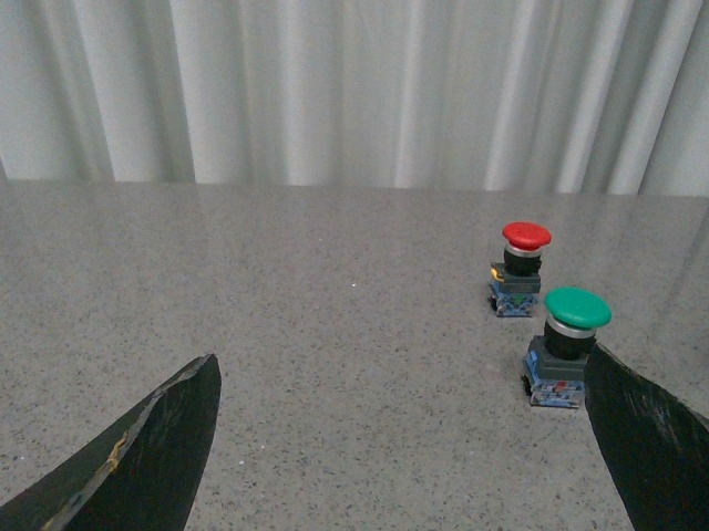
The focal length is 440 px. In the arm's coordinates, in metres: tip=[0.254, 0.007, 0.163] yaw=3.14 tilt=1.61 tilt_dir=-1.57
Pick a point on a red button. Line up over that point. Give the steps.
Red button: at (521, 267)
Where the gripper would land: below the image
Offset right in the image ≈ 0.129 m
Offset up in the image ≈ 0.231 m
Image right, in the arm's axes = (cos(yaw), sin(yaw)) = (cos(3.14), sin(3.14)) = (-1.000, 0.002)
Image up, in the arm's axes = (-sin(yaw), cos(yaw)) = (-0.002, -1.000)
Move = offset right * image right + offset up * image up = 0.129 * (-1.000, 0.002) + 0.231 * (-0.002, -1.000) = (-0.129, -0.231) m
New position = tip + move = (0.254, 0.007) + (-0.129, -0.231) = (0.125, -0.224) m
Length of the move = sqrt((-0.129)^2 + (-0.231)^2) = 0.265 m
Lined up already (within 0.02 m)? 0.265 >= 0.02, so no
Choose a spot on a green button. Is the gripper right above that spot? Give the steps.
Green button: at (571, 346)
Where the gripper would land: below the image
Offset right in the image ≈ 0.123 m
Offset up in the image ≈ 0.129 m
Image right, in the arm's axes = (cos(yaw), sin(yaw)) = (cos(3.14), sin(3.14)) = (-1.000, 0.002)
Image up, in the arm's axes = (-sin(yaw), cos(yaw)) = (-0.002, -1.000)
Move = offset right * image right + offset up * image up = 0.123 * (-1.000, 0.002) + 0.129 * (-0.002, -1.000) = (-0.123, -0.129) m
New position = tip + move = (0.254, 0.007) + (-0.123, -0.129) = (0.131, -0.122) m
Length of the move = sqrt((-0.123)^2 + (-0.129)^2) = 0.178 m
Lined up (within 0.02 m)? 0.178 >= 0.02, so no
